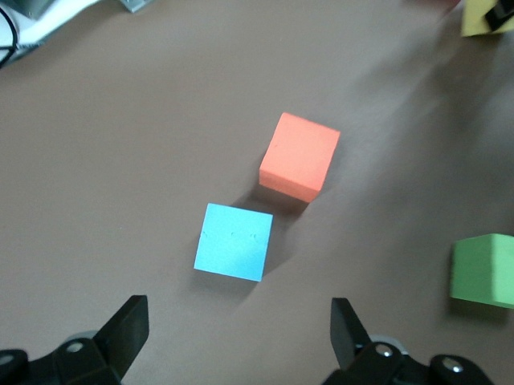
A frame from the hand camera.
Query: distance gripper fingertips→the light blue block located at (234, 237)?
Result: 115 millimeters
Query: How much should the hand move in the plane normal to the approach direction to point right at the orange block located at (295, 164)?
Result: right: 43 millimeters, then up: 80 millimeters
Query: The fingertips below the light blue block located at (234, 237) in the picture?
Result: yes
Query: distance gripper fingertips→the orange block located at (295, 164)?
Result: 163 millimeters
